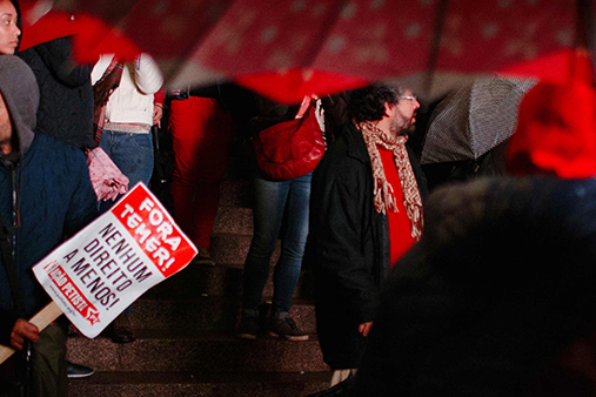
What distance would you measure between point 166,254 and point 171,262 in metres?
0.04

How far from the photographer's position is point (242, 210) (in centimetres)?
833

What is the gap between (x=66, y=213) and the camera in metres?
4.42

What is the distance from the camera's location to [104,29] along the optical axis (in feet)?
5.24

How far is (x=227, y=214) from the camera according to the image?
26.9 feet

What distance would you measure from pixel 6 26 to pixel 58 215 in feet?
4.39

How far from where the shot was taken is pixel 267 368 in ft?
21.5

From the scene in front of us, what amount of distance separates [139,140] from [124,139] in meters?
0.10

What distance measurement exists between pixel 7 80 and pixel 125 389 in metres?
2.22

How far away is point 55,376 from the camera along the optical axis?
13.5 feet

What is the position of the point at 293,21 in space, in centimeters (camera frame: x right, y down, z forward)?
(-1, -30, 178)

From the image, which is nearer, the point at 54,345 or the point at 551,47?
the point at 551,47

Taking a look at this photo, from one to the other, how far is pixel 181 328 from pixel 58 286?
109 inches

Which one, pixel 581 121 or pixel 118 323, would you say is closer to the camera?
pixel 581 121

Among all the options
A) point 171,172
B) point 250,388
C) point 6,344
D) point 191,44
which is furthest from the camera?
point 171,172

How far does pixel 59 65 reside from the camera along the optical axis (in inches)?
222

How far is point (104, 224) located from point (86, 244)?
105 millimetres

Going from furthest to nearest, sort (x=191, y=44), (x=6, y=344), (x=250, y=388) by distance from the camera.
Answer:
(x=250, y=388)
(x=6, y=344)
(x=191, y=44)

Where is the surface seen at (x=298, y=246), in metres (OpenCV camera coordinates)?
(0.00, 0.31, 6.61)

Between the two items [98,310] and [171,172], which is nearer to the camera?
[98,310]

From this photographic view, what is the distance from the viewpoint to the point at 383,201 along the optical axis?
5288 mm

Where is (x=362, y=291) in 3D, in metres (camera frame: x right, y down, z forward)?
(0.32, 0.46, 5.02)

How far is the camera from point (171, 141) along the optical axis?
7.63 m
